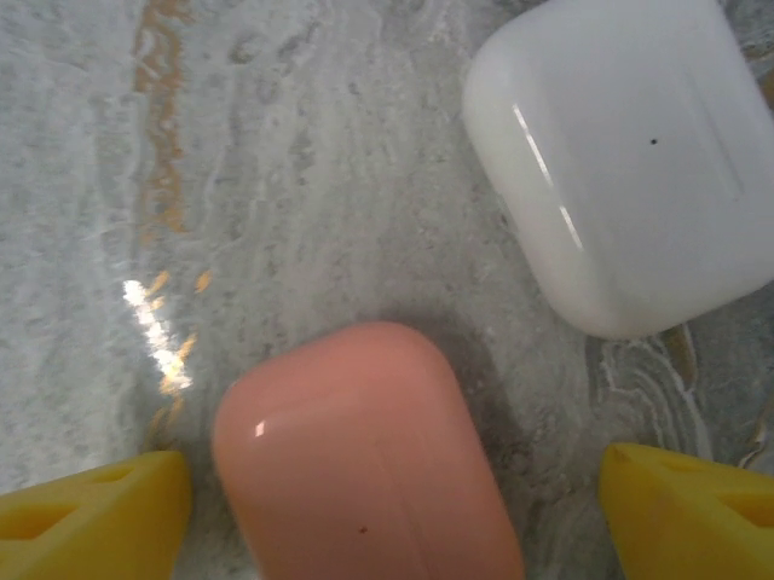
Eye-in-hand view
The lateral and vertical move bringing the gripper in line with the white charging case near x=619, y=123 is 35mm right and 64mm up.
The camera is separated from the white charging case near x=619, y=123 by 74mm.
